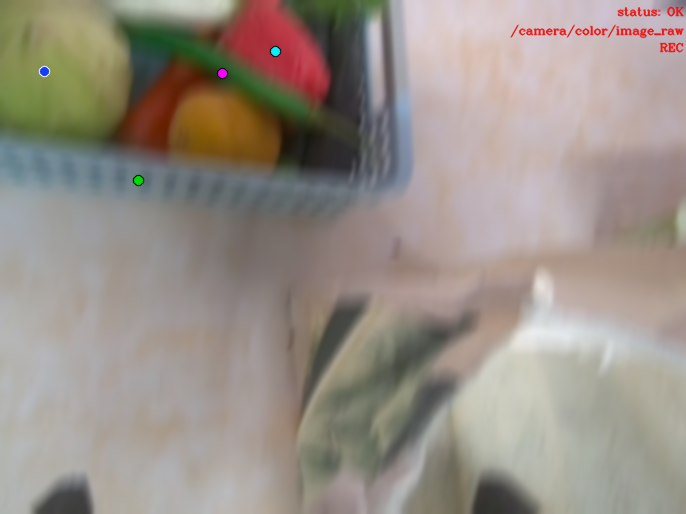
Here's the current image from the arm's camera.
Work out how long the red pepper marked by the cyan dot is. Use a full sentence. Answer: End to end, the red pepper marked by the cyan dot spans about 73 millimeters.
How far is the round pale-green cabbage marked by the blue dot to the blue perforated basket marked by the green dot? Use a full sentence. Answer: The estimated distance from the blue perforated basket marked by the green dot to the round pale-green cabbage marked by the blue dot is 76 millimeters.
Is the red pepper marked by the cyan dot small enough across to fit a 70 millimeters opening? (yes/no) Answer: Yes.
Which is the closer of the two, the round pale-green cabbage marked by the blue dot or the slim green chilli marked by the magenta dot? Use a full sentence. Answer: Between the slim green chilli marked by the magenta dot and the round pale-green cabbage marked by the blue dot, the nearer to the camera turns out to be the round pale-green cabbage.
